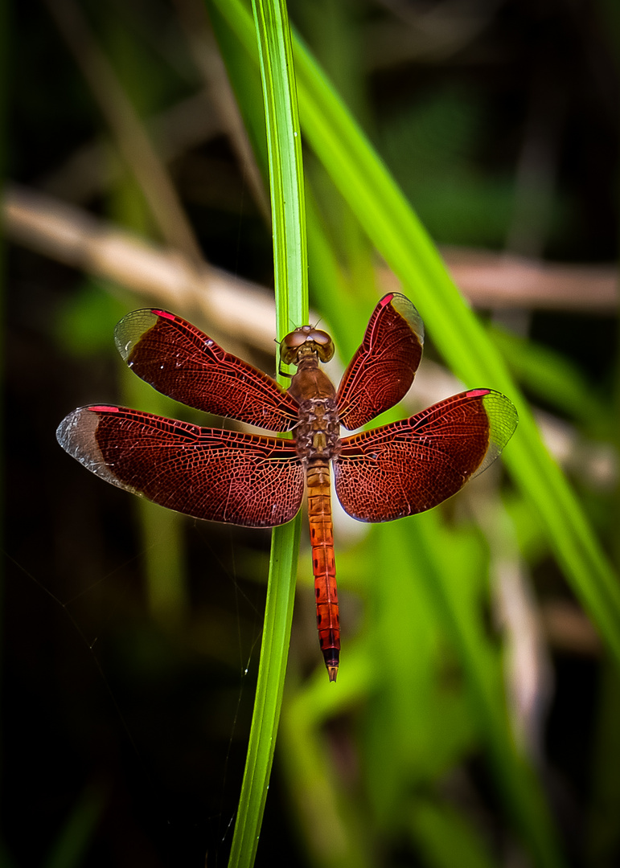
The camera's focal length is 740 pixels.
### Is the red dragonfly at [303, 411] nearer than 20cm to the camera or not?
yes

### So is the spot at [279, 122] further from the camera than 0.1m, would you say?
no

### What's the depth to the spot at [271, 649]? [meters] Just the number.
0.077

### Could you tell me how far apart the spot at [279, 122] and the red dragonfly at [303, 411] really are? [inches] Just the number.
1.5

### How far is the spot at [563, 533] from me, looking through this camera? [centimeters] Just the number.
10.6

